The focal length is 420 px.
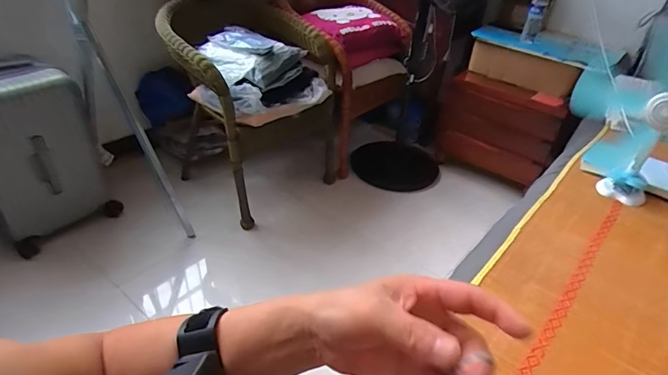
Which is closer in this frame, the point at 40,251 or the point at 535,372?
the point at 535,372

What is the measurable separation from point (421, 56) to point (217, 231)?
1080mm

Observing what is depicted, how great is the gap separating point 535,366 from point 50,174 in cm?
141.5

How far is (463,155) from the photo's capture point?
202.8 centimetres

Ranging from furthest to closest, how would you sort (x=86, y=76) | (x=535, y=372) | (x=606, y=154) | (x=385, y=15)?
(x=385, y=15) → (x=86, y=76) → (x=606, y=154) → (x=535, y=372)

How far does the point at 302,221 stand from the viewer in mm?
1733

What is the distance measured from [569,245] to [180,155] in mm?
1589

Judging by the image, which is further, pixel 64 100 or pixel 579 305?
pixel 64 100

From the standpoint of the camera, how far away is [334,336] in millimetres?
287

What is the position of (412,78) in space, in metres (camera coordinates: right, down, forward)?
(0.336, -0.469, 1.816)

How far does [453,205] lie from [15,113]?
1.519 m

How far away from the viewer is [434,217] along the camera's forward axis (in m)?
1.746

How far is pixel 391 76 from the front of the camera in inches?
72.45

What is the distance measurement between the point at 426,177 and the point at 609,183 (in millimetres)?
994

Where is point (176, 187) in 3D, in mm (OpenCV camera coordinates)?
(-671, 1, 1803)

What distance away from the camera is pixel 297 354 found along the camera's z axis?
0.316 meters

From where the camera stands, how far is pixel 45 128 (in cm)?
122.5

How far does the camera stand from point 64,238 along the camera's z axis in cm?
150.6

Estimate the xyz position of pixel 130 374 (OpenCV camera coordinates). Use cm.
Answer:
(-16.2, 14.9, 33.7)

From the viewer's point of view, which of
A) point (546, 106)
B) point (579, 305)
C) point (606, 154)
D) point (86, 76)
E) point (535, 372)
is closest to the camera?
point (535, 372)

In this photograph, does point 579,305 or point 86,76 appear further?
point 86,76

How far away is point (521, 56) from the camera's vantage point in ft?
5.967

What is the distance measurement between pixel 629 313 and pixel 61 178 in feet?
5.087
